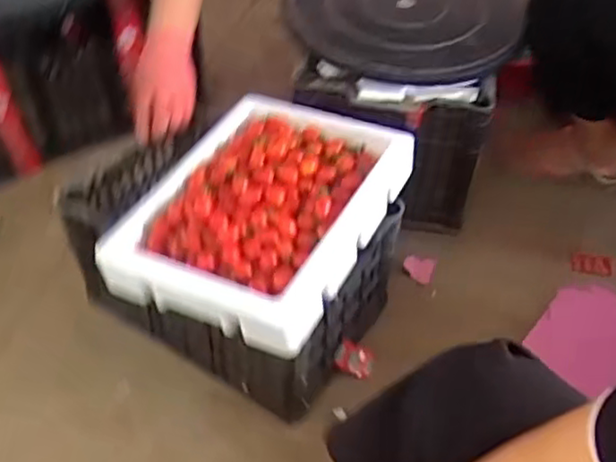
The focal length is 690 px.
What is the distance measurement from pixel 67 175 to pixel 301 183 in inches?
17.74

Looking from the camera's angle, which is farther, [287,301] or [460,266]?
[460,266]

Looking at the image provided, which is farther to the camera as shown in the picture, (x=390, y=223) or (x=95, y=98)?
(x=95, y=98)

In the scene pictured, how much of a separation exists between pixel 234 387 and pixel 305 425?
0.371 feet

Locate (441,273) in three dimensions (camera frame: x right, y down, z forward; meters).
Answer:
(0.217, 0.069, 1.120)

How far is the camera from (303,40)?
100.3 centimetres

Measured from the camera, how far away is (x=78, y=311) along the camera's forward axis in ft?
3.361

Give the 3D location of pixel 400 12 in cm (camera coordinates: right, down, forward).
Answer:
(14.3, -33.9, 108.4)

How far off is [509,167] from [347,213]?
1.581 feet

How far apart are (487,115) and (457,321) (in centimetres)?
32.6

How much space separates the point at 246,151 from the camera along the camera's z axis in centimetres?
88.2

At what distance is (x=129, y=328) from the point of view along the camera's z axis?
1.015 meters

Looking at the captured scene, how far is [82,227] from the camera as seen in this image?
2.943ft

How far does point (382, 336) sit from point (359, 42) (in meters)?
0.433

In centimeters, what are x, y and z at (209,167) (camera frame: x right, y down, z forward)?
(-12.6, -8.1, 89.5)

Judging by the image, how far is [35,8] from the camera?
1.043 metres

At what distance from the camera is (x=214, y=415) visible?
0.938 m

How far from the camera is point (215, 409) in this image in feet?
3.088

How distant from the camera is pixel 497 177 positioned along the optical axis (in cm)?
119.6

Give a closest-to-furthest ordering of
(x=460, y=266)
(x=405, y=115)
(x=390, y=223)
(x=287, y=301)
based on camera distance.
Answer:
(x=287, y=301)
(x=390, y=223)
(x=405, y=115)
(x=460, y=266)

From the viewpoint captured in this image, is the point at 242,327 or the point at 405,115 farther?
the point at 405,115

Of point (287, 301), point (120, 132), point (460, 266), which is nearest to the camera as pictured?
point (287, 301)

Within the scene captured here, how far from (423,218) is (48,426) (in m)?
0.674
